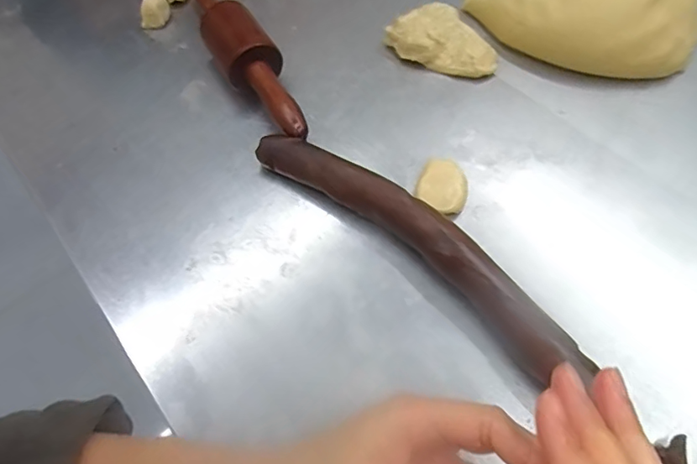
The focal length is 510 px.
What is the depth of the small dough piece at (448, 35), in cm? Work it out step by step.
Edge pixels: (387, 26), (497, 67)
True size ≈ 12.3 cm
Apparent size = sqrt((497 - 387)^2 + (67 - 26)^2) = 117 px
Depth = focal length * true size / apparent size = 510 * 12.3 / 117 = 53.6 cm
